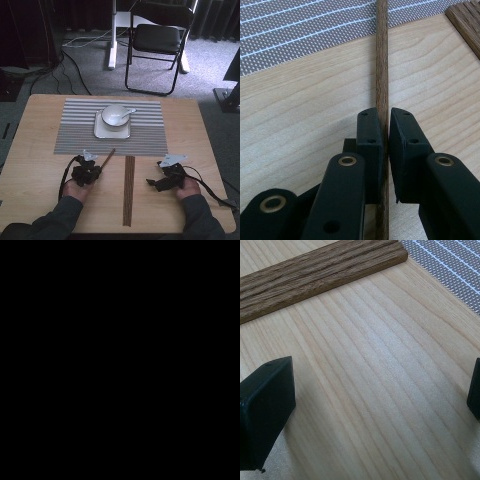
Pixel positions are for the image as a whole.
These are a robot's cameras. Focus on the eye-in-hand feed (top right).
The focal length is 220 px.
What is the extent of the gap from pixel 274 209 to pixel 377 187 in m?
0.035

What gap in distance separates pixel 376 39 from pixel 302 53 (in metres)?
0.047

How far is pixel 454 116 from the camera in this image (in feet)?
0.423

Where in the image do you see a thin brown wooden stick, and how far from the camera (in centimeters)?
(381, 60), 12.1 centimeters

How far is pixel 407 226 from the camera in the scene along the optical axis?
10.1 cm

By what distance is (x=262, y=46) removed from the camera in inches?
5.11

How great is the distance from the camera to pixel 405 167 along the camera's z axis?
3.01 inches

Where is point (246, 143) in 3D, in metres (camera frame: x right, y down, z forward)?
(-0.056, 0.012, 0.108)

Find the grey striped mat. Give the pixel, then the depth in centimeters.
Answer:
[250, 40], 13.0 centimeters

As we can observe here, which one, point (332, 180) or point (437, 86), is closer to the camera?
point (332, 180)

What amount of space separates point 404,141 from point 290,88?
75 mm

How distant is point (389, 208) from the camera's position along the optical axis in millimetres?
94

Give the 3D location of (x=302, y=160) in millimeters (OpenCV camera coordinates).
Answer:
(-29, 20, 108)

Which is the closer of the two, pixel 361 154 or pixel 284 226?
pixel 284 226

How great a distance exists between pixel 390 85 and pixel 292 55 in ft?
0.201

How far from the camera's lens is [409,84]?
0.437 ft

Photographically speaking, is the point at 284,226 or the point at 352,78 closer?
the point at 284,226

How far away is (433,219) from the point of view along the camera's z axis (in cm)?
6.7

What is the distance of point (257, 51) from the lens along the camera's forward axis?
0.128 metres
